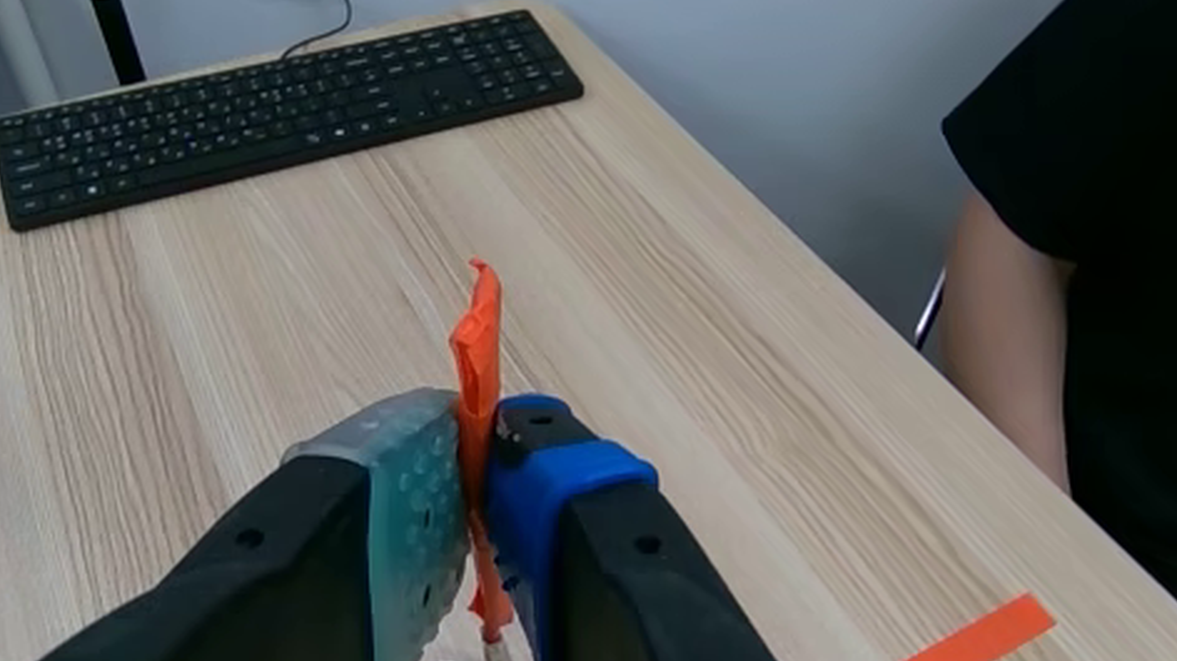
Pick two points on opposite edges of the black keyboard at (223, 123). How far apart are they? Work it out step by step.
True size ≈ 42.1 cm
Edge pixels: (0, 177), (551, 45)
Size in the image = √((551 − 0)² + (177 − 45)²) = 567 px
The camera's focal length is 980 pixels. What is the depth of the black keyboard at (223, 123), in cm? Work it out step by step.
Depth = focal length × true size / size in the image = 980 × 42.1 / 567 = 72.8 cm
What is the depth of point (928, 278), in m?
1.01
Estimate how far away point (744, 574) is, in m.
0.50
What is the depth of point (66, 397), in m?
0.56
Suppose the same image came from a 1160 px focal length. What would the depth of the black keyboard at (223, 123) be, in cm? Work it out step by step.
Depth = focal length × true size / size in the image = 1160 × 42.1 / 567 = 86.1 cm
